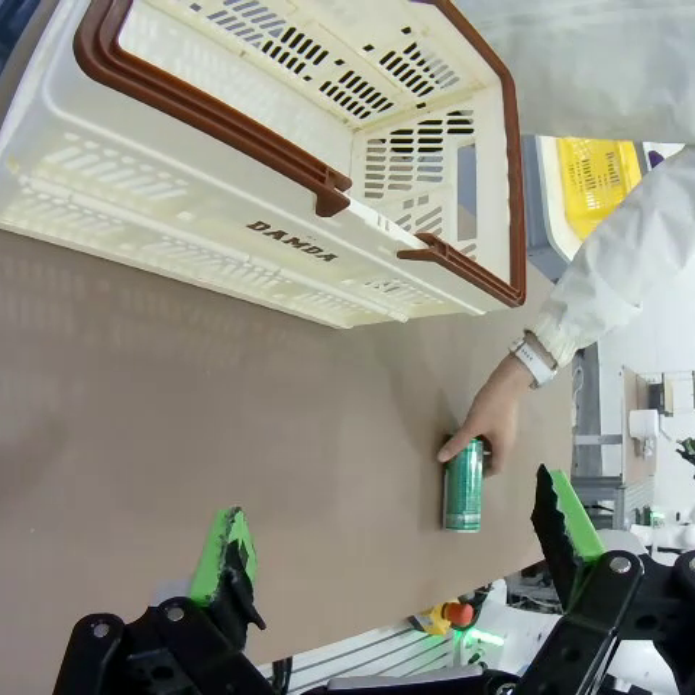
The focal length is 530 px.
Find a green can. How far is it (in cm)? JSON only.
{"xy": [462, 493], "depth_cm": 66.6}
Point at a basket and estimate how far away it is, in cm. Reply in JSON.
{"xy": [280, 155], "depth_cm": 22.9}
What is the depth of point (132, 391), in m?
0.37
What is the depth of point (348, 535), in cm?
53.4
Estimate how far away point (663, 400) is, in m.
2.72
